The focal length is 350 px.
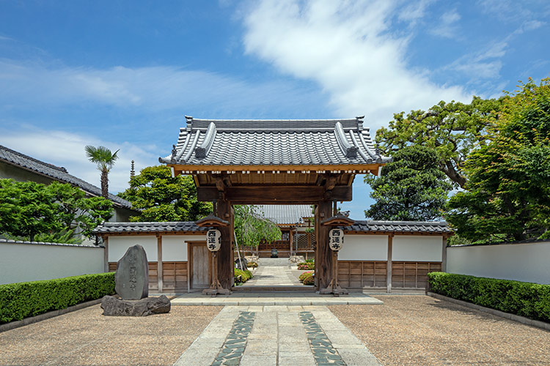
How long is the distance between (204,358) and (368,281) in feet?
24.4

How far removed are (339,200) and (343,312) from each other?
11.8 ft

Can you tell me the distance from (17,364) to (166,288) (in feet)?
21.2

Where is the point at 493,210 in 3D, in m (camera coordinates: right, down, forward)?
(5.60, 0.70, 8.95)

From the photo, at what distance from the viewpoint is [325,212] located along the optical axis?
417 inches

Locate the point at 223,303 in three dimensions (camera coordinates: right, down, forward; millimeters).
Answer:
(-1328, 3099, 8984)

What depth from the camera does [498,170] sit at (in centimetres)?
762

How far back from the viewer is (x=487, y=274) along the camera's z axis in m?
9.47

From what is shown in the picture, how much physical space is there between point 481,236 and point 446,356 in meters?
5.23

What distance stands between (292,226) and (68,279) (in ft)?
77.9

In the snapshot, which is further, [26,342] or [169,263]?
[169,263]

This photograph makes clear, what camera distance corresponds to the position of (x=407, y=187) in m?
15.3

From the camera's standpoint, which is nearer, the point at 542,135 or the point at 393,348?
the point at 393,348

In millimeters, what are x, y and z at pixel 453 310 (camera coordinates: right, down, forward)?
(4280, 3067, 8383)

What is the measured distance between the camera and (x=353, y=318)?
7.46m

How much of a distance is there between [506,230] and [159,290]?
978cm

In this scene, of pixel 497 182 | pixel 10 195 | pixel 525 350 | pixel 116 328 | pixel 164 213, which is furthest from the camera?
pixel 164 213

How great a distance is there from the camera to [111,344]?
5430 mm

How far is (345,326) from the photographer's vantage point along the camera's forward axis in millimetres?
6516

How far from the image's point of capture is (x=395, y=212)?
51.2ft

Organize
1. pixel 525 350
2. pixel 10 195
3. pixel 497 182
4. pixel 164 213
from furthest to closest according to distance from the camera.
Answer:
pixel 164 213 > pixel 10 195 > pixel 497 182 > pixel 525 350

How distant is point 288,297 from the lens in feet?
31.7

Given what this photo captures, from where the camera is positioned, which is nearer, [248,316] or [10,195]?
[248,316]
